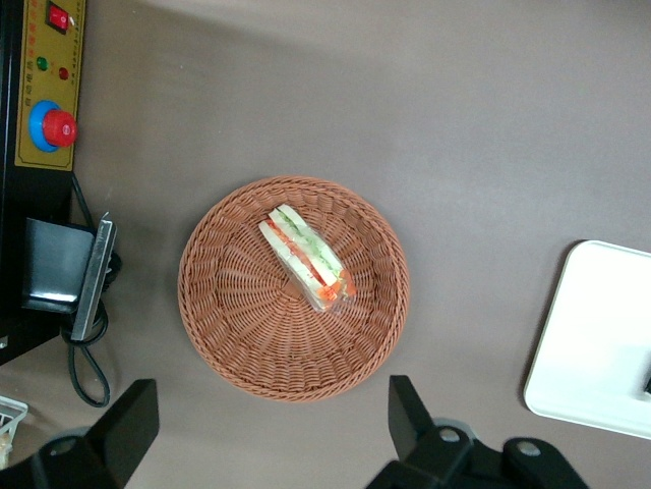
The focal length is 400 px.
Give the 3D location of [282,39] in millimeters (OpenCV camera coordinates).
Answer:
(-61, -276, 515)

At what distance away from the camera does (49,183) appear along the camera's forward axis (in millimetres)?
484

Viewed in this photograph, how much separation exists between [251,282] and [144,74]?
30.9cm

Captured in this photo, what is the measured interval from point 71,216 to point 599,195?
0.731 metres

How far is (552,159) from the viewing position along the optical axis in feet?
1.769

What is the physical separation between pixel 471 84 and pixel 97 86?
1.634 ft

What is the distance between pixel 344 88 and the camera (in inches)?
20.60

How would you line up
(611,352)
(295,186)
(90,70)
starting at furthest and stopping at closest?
(611,352) > (90,70) > (295,186)

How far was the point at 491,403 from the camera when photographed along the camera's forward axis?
1.925ft

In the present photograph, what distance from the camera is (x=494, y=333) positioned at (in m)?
0.572

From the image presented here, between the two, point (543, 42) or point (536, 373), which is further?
point (536, 373)

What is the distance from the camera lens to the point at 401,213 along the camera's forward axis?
0.547m

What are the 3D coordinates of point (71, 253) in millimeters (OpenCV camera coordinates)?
(-312, 4, 476)

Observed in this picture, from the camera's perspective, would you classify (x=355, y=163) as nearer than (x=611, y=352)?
Yes

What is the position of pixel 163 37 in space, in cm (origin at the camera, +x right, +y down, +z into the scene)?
(-21.6, -27.8, 51.3)

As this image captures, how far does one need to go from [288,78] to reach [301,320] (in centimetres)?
32.5

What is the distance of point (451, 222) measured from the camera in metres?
0.550

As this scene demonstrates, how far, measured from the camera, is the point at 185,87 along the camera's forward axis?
0.521 m

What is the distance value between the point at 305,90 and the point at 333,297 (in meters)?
0.282

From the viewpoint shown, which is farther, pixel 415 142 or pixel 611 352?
pixel 611 352

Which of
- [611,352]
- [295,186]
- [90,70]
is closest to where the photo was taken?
[295,186]

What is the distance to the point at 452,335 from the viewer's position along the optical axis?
0.572m

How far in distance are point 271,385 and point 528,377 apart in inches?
14.83
